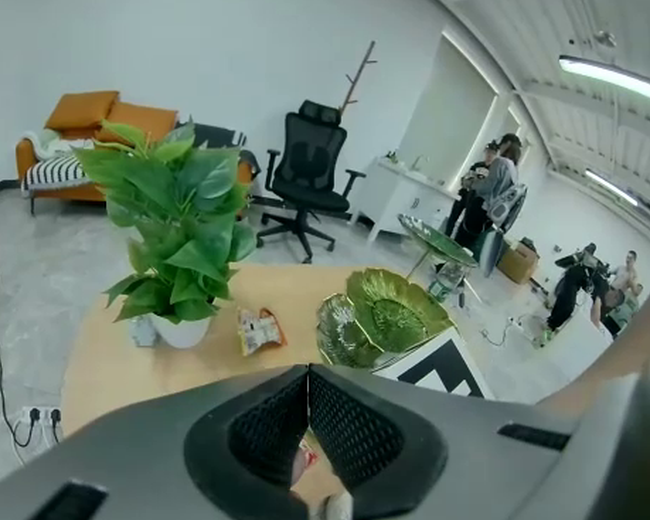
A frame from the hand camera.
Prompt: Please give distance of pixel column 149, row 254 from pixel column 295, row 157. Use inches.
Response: 63.5 inches

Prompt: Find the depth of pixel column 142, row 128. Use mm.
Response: 1089 millimeters

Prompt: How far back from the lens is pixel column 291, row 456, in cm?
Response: 8.5 centimeters

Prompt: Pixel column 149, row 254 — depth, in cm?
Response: 18.4 centimeters

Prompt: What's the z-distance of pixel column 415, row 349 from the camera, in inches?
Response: 4.7 inches

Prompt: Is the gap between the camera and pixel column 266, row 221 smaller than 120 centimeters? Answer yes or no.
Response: no

